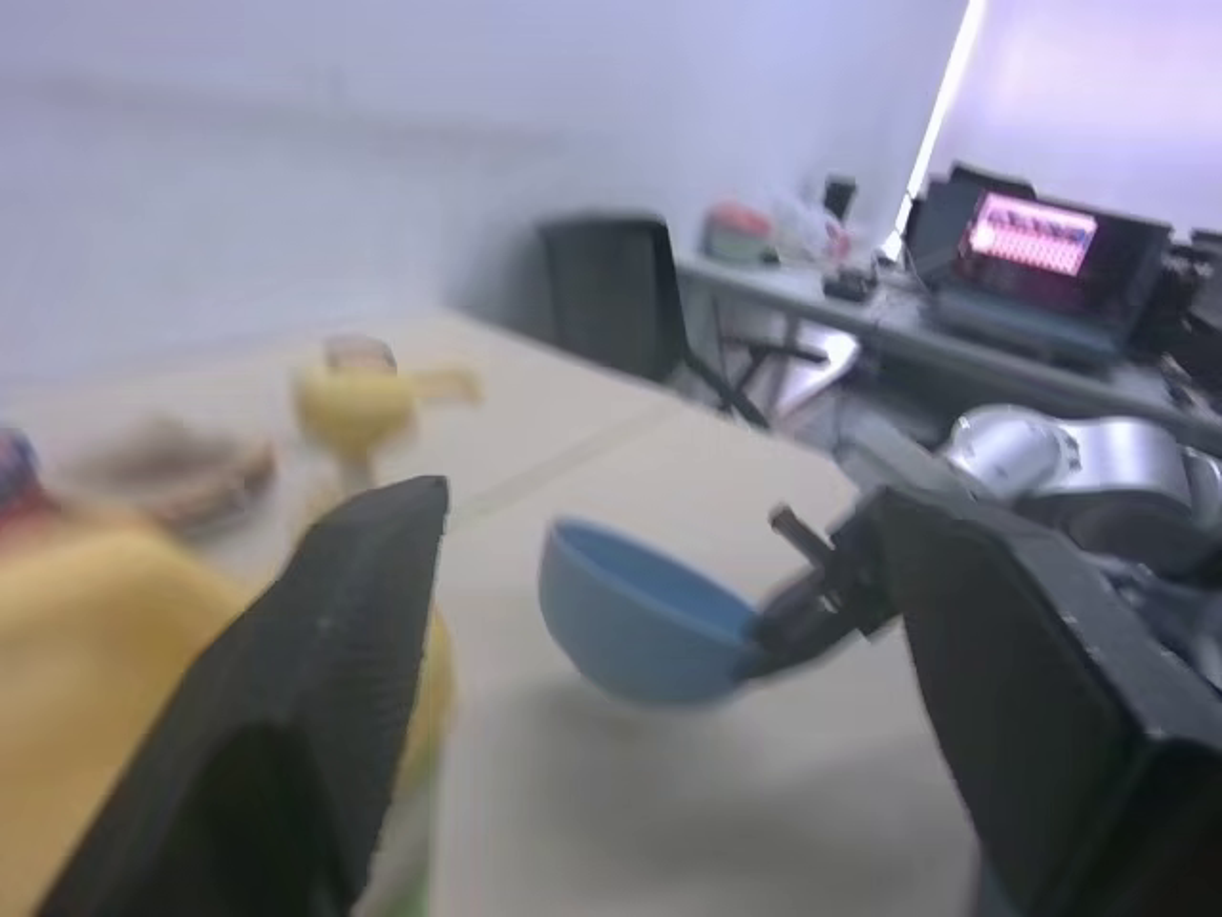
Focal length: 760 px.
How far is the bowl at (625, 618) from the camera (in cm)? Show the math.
True size ≈ 10.1 cm
Opposite edges: (541, 576), (741, 676)
Apparent size = √((741 - 541)² + (676 - 576)²) = 224 px
Distance from the camera = focal length × true size / apparent size = 760 × 10.1 / 224 = 34.3 cm
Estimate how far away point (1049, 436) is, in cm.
38.2
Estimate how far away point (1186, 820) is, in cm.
6.6
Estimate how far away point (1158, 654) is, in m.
0.065
